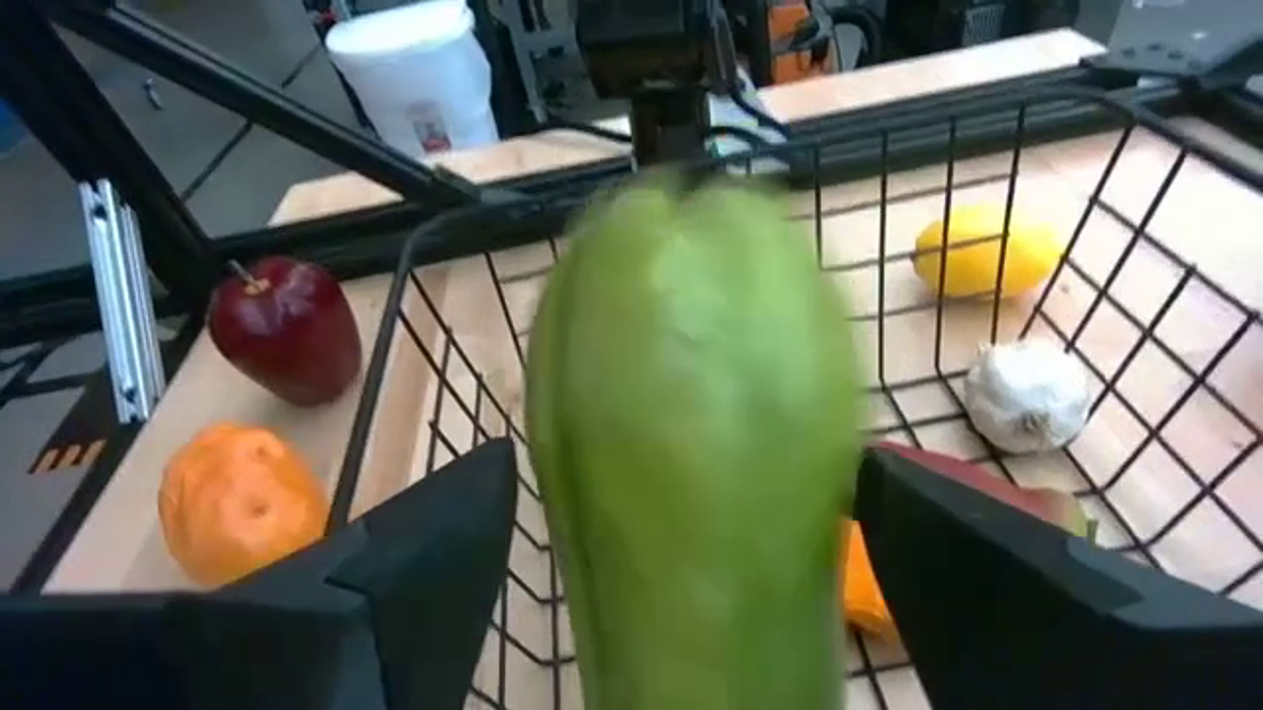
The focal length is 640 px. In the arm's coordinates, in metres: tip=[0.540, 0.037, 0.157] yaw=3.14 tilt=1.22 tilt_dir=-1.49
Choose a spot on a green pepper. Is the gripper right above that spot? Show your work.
Green pepper: at (689, 413)
Spot straight below the gripper: (698, 467)
Offset right in the image ≈ 0.002 m
Offset up in the image ≈ -0.008 m, after correcting for the viewing angle (in raw pixels, the point is above the landing spot)
Image right, in the arm's axes = (cos(yaw), sin(yaw)) = (cos(3.14), sin(3.14)) = (-1.000, 0.002)
Image up, in the arm's axes = (-sin(yaw), cos(yaw)) = (-0.002, -1.000)
Move = offset right × image right + offset up × image up = 0.002 × (-1.000, 0.002) + (-0.008) × (-0.002, -1.000) = (-0.002, 0.008) m
Goal = tip + move = (0.540, 0.037) + (-0.002, 0.008) = (0.538, 0.045) m
Distance to move = √((-0.002)² + 0.008²) = 0.008 m
Lined up (within 0.02 m)? 0.008 < 0.02, so yes
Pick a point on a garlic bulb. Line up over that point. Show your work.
Garlic bulb: at (1027, 395)
Spot straight below the gripper: (698, 467)
Offset right in the image ≈ 0.122 m
Offset up in the image ≈ 0.114 m
Image right, in the arm's axes = (cos(yaw), sin(yaw)) = (cos(3.14), sin(3.14)) = (-1.000, 0.002)
Image up, in the arm's axes = (-sin(yaw), cos(yaw)) = (-0.002, -1.000)
Move = offset right × image right + offset up × image up = 0.122 × (-1.000, 0.002) + 0.114 × (-0.002, -1.000) = (-0.122, -0.114) m
Goal = tip + move = (0.540, 0.037) + (-0.122, -0.114) = (0.418, -0.077) m
Distance to move = √((-0.122)² + (-0.114)²) = 0.167 m
Lined up before the move (within 0.02 m)? 0.167 ≥ 0.02, so no
